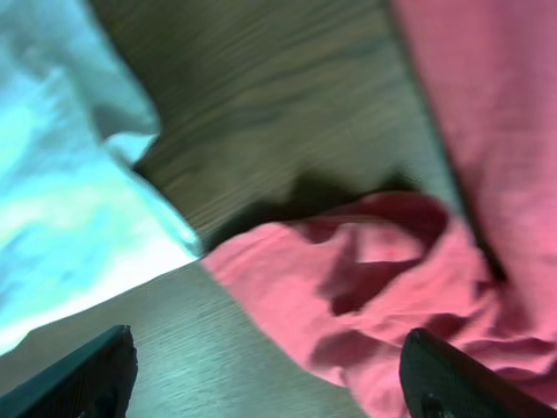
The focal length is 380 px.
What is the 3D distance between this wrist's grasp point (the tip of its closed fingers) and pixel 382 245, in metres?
0.079

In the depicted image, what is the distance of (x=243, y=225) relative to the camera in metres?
0.194

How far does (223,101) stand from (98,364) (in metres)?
0.124

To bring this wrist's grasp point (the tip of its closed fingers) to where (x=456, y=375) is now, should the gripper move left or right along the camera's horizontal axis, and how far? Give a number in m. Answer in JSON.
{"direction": "right", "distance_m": 0.036}

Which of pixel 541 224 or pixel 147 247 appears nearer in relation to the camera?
pixel 541 224

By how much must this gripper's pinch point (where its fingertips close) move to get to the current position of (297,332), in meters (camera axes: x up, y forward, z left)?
(-0.034, 0.115, -0.013)

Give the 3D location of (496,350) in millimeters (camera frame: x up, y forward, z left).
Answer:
(-70, 189, -108)

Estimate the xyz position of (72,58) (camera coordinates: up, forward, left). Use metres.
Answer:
(0.068, 0.166, 0.093)

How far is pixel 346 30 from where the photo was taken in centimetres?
15.0

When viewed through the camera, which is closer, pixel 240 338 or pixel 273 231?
pixel 273 231

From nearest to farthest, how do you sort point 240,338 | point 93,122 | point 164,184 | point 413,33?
point 413,33
point 93,122
point 164,184
point 240,338

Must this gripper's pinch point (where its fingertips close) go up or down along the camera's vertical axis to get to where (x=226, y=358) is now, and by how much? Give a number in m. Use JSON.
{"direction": "down", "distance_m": 0.059}

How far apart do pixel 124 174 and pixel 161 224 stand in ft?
0.090

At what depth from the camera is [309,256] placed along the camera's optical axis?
0.605 ft

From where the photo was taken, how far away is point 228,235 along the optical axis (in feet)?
0.647

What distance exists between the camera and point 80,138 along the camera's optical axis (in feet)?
0.544

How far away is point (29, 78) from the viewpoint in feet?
0.519

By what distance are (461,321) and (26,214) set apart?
22.7 centimetres

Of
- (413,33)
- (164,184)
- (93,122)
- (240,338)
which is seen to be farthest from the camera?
(240,338)

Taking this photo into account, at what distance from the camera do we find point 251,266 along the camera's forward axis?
193mm

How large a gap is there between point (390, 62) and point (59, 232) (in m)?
0.176

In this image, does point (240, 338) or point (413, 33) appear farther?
point (240, 338)

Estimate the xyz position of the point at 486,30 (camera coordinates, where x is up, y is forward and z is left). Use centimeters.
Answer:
(6.2, 13.1, -7.2)

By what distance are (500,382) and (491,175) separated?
0.106 meters

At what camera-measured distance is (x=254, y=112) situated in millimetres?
169

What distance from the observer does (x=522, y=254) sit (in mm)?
158

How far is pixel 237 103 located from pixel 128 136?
0.167 ft
